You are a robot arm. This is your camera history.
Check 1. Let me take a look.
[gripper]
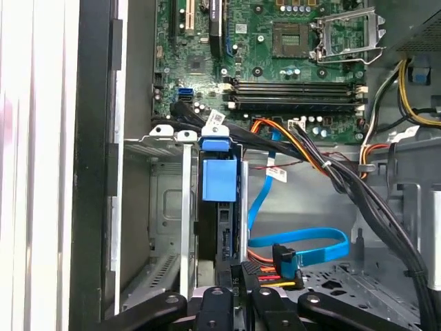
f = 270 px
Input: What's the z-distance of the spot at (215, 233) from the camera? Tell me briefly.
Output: The depth at the spot at (215, 233) is 17.6 centimetres.
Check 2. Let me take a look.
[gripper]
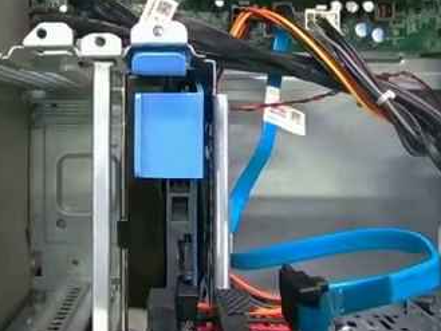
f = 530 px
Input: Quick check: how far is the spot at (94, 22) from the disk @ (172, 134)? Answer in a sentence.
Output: The segment joining the spot at (94, 22) and the disk @ (172, 134) has a length of 10.6 centimetres.
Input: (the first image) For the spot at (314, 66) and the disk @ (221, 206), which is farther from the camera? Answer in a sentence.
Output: Comparing the disk @ (221, 206) and the spot at (314, 66), the more distant object is the spot at (314, 66).
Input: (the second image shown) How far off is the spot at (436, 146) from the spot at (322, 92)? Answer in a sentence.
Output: The spot at (322, 92) and the spot at (436, 146) sit about 5.8 centimetres from each other.
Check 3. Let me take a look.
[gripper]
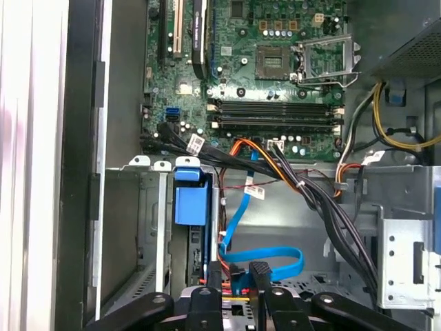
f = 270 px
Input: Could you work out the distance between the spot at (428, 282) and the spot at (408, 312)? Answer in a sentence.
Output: distance from the spot at (428, 282) to the spot at (408, 312) is roughly 3.4 centimetres
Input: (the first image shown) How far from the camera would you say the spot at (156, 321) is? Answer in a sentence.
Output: The camera is separated from the spot at (156, 321) by 10.0 centimetres.
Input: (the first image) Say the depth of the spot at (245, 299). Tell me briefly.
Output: The spot at (245, 299) is at a depth of 12.3 centimetres.
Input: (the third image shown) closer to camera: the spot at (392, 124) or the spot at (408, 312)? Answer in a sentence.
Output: Measured from the camera, the closer of the spot at (392, 124) and the spot at (408, 312) is the spot at (408, 312).
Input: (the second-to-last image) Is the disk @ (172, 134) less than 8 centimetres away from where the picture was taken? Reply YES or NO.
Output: NO
